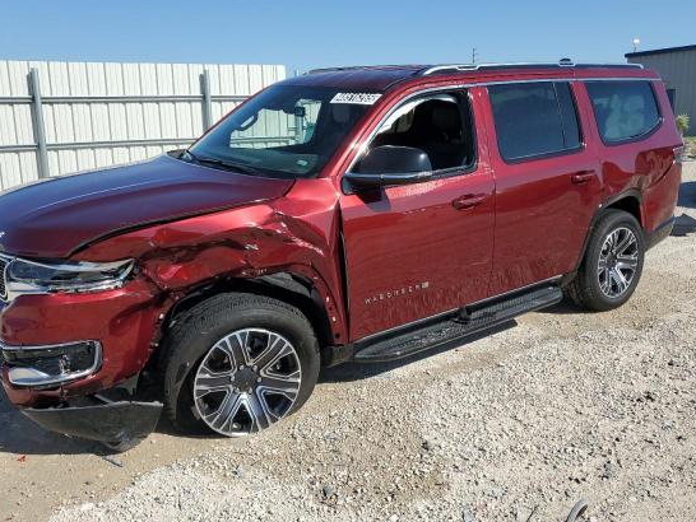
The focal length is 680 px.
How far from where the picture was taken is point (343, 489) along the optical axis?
339 cm

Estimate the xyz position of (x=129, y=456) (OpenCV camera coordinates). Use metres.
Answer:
(-1.18, 1.05, 3.68)

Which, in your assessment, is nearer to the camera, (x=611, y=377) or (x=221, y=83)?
(x=611, y=377)

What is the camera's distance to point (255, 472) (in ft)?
11.6

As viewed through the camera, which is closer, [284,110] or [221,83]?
[284,110]

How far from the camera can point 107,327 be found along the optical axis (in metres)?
3.23

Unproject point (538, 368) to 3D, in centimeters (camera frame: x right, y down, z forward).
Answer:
(132, 75, 475)

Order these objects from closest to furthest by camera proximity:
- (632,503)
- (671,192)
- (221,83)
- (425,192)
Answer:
(632,503), (425,192), (671,192), (221,83)

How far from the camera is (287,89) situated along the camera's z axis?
4.87m

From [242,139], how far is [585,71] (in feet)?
9.13

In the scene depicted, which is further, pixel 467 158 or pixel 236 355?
pixel 467 158

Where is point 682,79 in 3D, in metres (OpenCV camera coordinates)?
(13.16, -7.15, 26.94)

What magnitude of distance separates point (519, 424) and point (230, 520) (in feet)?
5.79

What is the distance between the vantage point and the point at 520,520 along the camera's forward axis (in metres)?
3.13

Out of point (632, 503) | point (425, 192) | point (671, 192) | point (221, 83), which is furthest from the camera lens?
point (221, 83)

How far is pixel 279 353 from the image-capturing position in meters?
3.78

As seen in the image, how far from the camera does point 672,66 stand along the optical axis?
2731cm

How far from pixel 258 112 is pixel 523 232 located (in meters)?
2.06

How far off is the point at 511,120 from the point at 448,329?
153 centimetres

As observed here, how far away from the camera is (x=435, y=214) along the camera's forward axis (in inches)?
165

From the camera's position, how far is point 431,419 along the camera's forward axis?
159 inches

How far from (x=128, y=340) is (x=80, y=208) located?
2.46ft

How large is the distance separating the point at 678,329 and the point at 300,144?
11.1 feet
